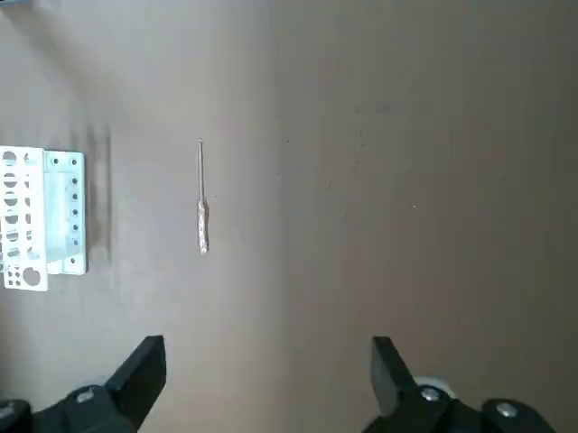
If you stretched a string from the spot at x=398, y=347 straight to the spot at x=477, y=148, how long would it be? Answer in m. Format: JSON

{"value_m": 0.355}

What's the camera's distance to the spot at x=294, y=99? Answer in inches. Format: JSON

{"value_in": 22.3}

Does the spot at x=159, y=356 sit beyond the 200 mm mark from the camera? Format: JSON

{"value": false}

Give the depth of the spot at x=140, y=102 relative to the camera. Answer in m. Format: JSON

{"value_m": 0.589}

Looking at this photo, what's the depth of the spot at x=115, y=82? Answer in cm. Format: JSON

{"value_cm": 58.8}

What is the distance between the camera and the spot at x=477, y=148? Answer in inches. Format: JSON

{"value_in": 21.7}

